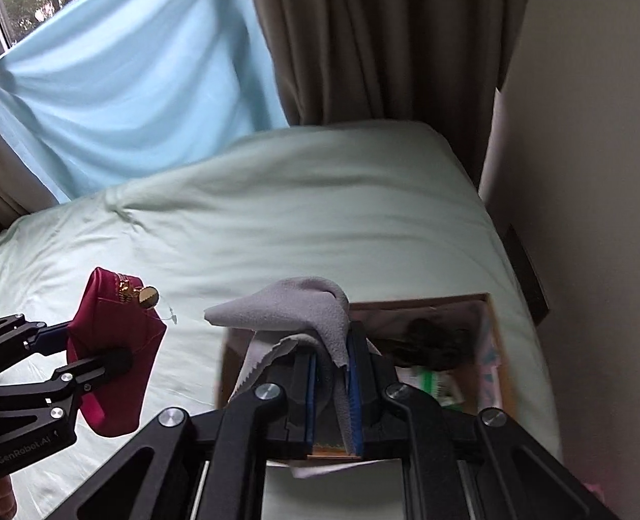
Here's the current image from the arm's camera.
Operator: camera to the point at (503,48) distance pls
Robot: 45.0 centimetres.
Operator: between the point at (424,313) and the point at (445,220) which is further from camera
Robot: The point at (445,220).
Operator: Say which is more distant from the camera: the point at (312,367) or the point at (160,407).
Robot: The point at (160,407).
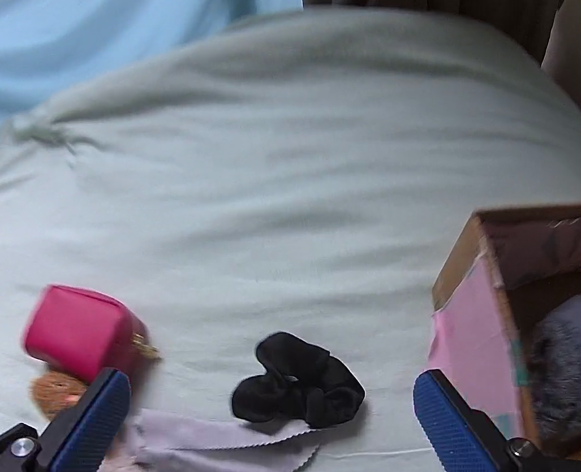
Operator: camera to the point at (550,288) distance pls
Robot: 21.1 centimetres.
Operator: between the point at (31,292) and the point at (197,418) which is further from camera
Robot: The point at (31,292).
Operator: Say which is more distant from the camera: the point at (424,271) or the point at (219,380).
Robot: The point at (424,271).
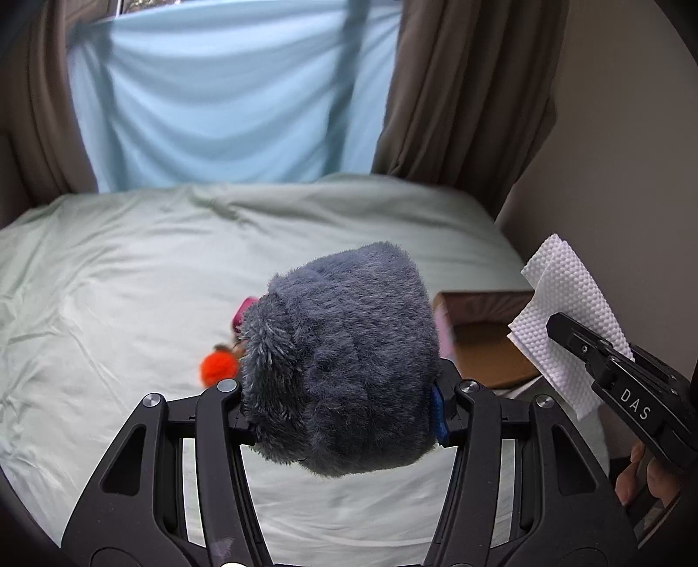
Operator: camera to the point at (209,264) distance pls
Robot: 52.3 centimetres.
Operator: between the point at (182,114) and the point at (508,452) which is further from camera
Robot: The point at (182,114).
Operator: Say which is more distant from the camera: the point at (199,241) or the point at (275,426).
Robot: The point at (199,241).
